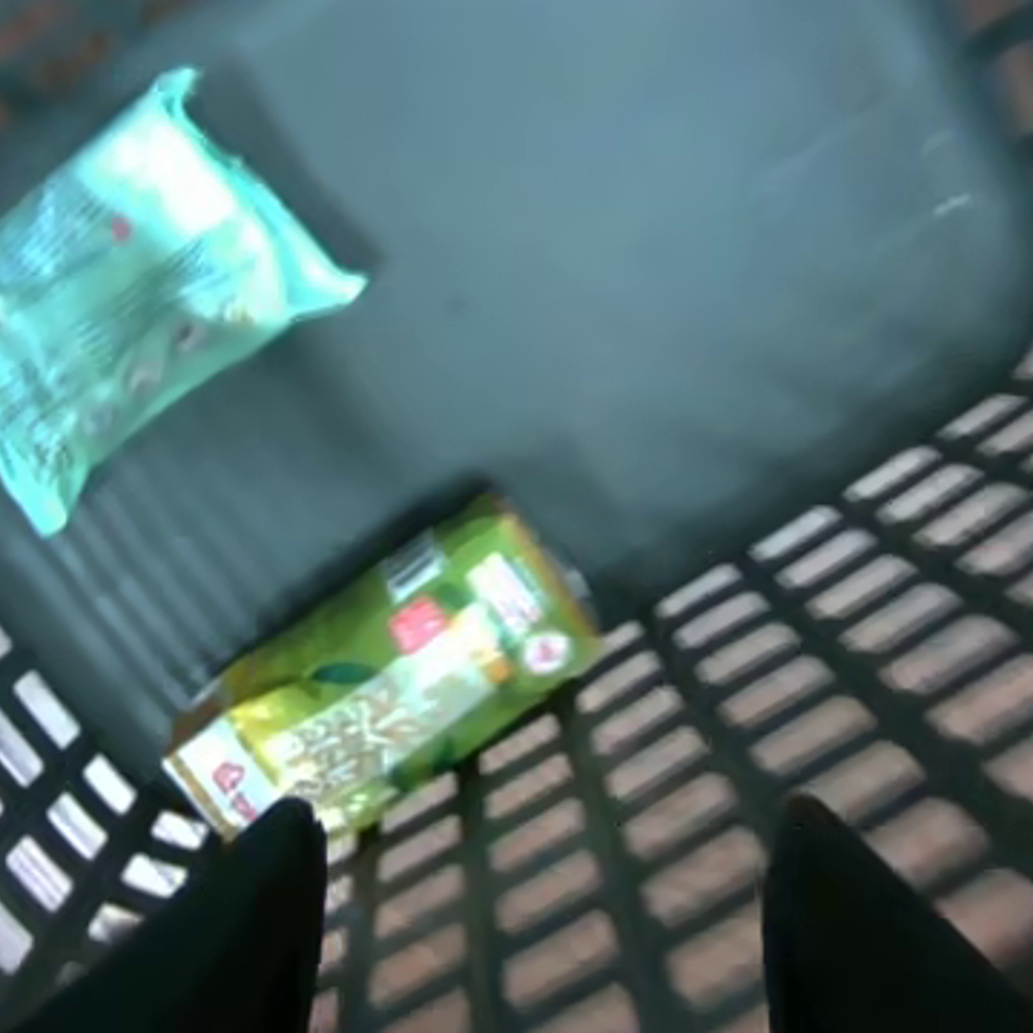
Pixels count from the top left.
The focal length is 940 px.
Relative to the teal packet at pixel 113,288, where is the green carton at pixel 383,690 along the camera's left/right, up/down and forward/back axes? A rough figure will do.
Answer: 76 millimeters to the right, 117 millimeters down, 12 millimeters forward
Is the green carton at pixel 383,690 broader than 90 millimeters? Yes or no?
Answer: no
